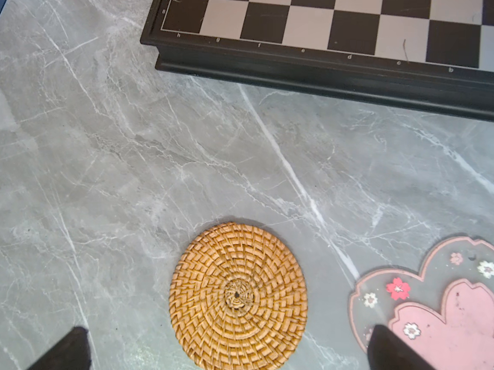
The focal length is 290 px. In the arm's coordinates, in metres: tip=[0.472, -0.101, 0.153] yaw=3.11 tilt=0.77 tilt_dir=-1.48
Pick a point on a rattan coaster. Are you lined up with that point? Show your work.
Rattan coaster: at (238, 300)
Where the gripper would land, going straight down: (246, 303)
Gap right in the picture ≈ -0.007 m
Gap up in the picture ≈ 0.002 m
Picture right, in the arm's axes = (cos(yaw), sin(yaw)) = (cos(3.11), sin(3.11)) = (-1.000, 0.032)
Picture up, in the arm's axes = (-sin(yaw), cos(yaw)) = (-0.032, -1.000)
Move = gap right × picture right + gap up × picture up = -0.007 × (-1.000, 0.032) + 0.002 × (-0.032, -1.000) = (0.007, -0.002) m
Target = tip + move = (0.472, -0.101) + (0.007, -0.002) = (0.479, -0.103) m
Length of the move = √(0.007² + (-0.002)²) = 0.007 m
Lined up (within 0.02 m)? 0.007 < 0.02, so yes
